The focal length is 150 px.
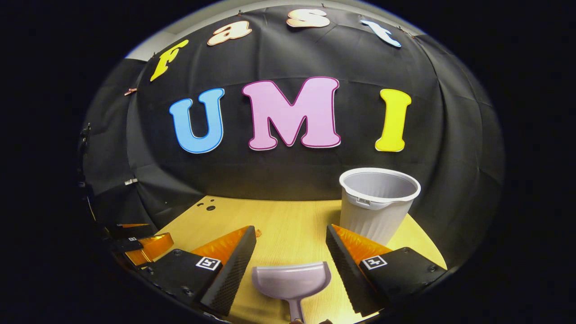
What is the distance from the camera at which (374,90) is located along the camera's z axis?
45.6 centimetres

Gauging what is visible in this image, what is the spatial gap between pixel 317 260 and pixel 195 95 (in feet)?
2.907

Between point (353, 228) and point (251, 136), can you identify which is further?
point (251, 136)

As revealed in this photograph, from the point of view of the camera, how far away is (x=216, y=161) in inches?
24.81

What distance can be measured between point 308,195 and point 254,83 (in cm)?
61.6

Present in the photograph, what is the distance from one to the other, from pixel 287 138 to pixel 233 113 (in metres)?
0.261

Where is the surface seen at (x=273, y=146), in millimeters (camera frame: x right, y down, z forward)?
(-61, -87, 580)

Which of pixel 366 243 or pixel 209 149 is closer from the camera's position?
pixel 366 243

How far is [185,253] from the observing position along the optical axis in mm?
62

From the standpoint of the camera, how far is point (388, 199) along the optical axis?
0.746ft

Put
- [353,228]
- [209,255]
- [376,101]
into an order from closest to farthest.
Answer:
[209,255] < [353,228] < [376,101]

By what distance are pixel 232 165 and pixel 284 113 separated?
352mm

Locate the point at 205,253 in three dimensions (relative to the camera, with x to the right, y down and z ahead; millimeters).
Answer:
(-64, 77, 77)

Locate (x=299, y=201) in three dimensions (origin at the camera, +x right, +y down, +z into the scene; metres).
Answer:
(0.054, 0.201, 0.683)

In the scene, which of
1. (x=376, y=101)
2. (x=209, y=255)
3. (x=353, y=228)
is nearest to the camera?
(x=209, y=255)

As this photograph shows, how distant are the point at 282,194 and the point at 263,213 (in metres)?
0.138

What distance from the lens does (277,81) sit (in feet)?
1.582

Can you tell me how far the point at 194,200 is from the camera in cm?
70.0

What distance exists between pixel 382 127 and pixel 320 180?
392mm

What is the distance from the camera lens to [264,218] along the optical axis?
0.559 m

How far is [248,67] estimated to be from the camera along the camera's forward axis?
460 mm

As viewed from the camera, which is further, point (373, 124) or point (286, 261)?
point (373, 124)

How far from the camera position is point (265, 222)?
52.8cm
